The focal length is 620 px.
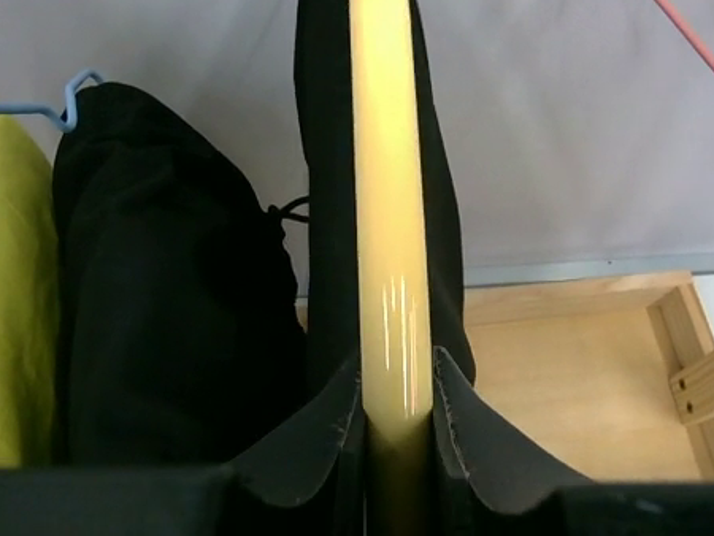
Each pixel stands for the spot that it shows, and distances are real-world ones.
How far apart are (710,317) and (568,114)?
29.9cm

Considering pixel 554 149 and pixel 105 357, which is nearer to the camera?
pixel 105 357

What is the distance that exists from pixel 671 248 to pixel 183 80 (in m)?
0.52

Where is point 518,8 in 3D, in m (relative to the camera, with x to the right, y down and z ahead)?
(0.101, -0.163, 0.385)

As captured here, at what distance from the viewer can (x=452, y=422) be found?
0.10 meters

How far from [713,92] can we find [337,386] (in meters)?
0.46

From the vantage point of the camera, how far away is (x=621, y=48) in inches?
16.32

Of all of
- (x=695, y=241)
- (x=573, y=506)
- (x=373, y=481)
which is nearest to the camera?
(x=573, y=506)

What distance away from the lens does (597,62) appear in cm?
42.5

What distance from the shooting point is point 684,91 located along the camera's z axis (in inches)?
17.76

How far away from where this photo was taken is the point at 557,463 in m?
0.08

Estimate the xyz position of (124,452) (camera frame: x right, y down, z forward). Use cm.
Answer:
(-7.6, 6.1, 20.6)

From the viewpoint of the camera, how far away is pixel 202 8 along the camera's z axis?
0.38 meters

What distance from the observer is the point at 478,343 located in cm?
60.2

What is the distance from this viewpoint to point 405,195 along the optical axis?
0.11 metres

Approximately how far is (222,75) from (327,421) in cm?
36.7

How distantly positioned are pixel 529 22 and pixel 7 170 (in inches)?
12.26

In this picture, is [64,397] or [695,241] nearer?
[64,397]

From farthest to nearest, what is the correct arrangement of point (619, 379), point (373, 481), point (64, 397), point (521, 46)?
point (619, 379) > point (521, 46) > point (64, 397) > point (373, 481)

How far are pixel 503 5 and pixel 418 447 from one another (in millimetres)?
349

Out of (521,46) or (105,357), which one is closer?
(105,357)

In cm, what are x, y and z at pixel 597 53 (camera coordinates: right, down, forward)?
(16.5, -14.8, 41.8)

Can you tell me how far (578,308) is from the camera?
60.2 cm
